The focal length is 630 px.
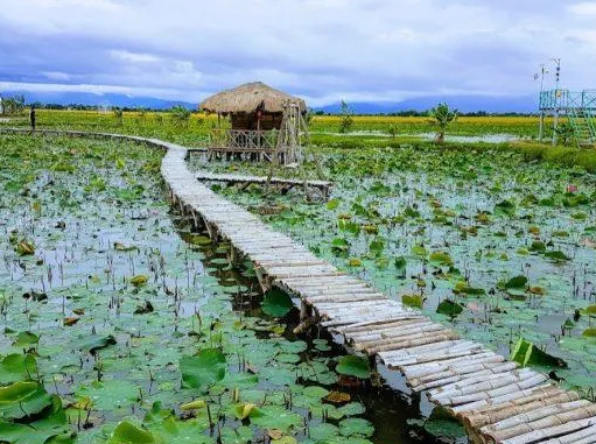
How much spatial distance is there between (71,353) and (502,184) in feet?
33.3

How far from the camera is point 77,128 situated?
32.3 metres

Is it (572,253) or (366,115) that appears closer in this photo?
(572,253)

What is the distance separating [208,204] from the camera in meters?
8.50

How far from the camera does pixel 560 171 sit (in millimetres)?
14790

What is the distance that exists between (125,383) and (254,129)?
14755mm

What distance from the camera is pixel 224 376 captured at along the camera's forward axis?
11.4 ft

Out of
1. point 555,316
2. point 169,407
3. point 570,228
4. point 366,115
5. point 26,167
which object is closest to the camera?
point 169,407

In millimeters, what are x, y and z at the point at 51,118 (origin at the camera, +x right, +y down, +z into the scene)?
(-18456, -7805, 47441)

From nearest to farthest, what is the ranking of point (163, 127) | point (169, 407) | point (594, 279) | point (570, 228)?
point (169, 407), point (594, 279), point (570, 228), point (163, 127)

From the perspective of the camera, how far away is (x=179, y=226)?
8481 millimetres

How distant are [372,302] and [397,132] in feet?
104

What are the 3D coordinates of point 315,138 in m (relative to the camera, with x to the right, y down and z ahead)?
(0.74, -3.53, 26.27)

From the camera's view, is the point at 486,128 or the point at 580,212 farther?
the point at 486,128

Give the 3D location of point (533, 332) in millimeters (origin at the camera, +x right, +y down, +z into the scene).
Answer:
(1668, 783, 4445)

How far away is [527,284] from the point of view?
5464mm

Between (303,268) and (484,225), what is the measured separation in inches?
155

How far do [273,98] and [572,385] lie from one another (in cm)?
1352

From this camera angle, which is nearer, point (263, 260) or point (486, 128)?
point (263, 260)

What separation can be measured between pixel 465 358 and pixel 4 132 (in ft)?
92.2

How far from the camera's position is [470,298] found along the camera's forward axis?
5.16 m

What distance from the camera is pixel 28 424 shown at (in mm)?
2979

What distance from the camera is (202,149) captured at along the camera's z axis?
63.9 ft
